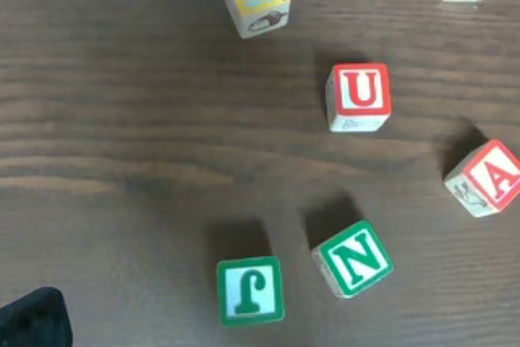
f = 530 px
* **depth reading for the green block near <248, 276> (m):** 0.25
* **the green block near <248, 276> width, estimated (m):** 0.03
